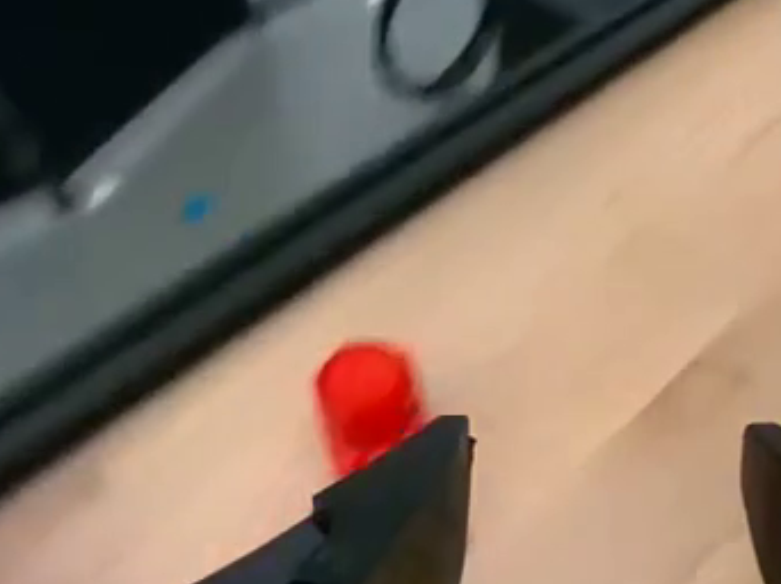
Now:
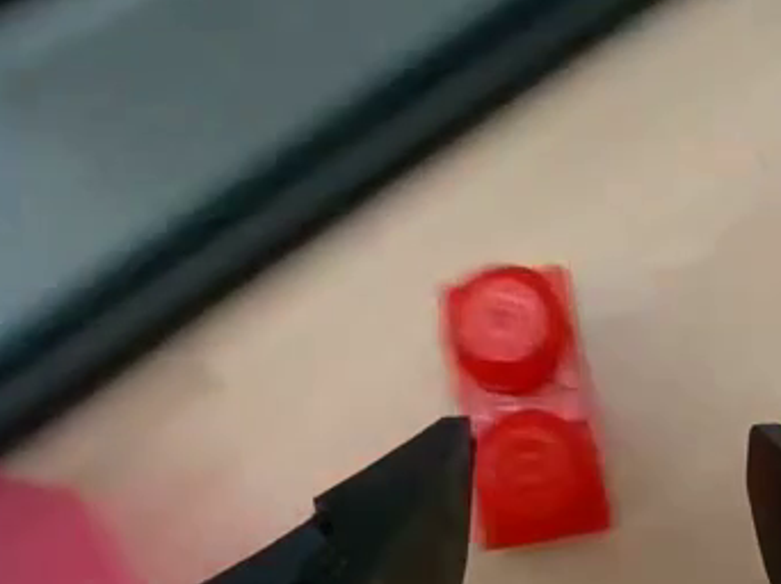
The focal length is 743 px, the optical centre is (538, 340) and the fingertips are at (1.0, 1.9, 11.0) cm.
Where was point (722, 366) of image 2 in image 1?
[540, 417]
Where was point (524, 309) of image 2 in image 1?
[388, 378]
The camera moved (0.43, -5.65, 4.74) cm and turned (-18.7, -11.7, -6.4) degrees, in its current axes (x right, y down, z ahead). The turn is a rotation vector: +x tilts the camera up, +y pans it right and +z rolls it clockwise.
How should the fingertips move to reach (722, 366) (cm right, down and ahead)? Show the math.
Same point in image 1: (540, 417)
Lens distortion: small
Corrected for the turn = (540, 417) rotated by (18.7, 11.7, 6.4) degrees = (702, 179)
Disparity in y = 179 − 366 = -187 px
Pixels from centre = 179 − 340 = -161 px
Depth = (focal length × move down − pixels from centre × move ahead) ÷ disparity = (743 × (-5.65) − (-161) × 4.74) ÷ (-187) = (-4197.95 − (-763.14)) ÷ (-187) = -3434.81 ÷ (-187) = 18.4 cm
Right of the camera = (x − centre x) × depth ÷ focal length = (722 − 538) × 18.4 ÷ 743 = 4.6 cm
Down from the camera = (y − centre y) × depth ÷ focal length = (366 − 340) × 18.4 ÷ 743 = 0.6 cm
Offset = (right, down, depth) − fingertips = (4.6, 0.6, 18.4) − (1.0, 1.9, 11.0) = (3.6, -1.3, 7.4) cm
Would the fingertips close on that exact spot? no
